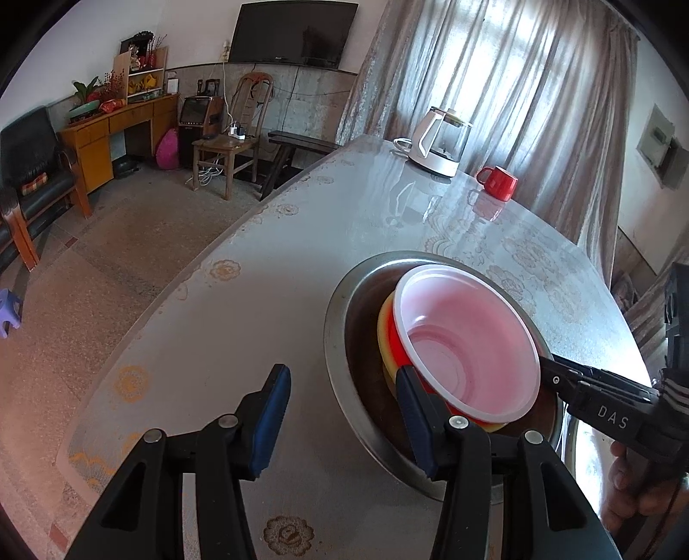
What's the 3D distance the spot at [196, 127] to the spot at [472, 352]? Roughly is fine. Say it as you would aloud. two hundred forty-eight centimetres
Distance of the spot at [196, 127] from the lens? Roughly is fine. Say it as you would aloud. one hundred sixty-three centimetres
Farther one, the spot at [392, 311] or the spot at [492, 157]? the spot at [492, 157]
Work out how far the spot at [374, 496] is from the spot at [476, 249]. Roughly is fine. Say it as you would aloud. thirty-five centimetres
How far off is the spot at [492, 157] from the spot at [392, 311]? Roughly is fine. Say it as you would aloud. one hundred ninety-two centimetres
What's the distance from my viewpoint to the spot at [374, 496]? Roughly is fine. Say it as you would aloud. twelve centimetres
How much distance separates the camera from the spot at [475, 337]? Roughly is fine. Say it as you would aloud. eighteen centimetres
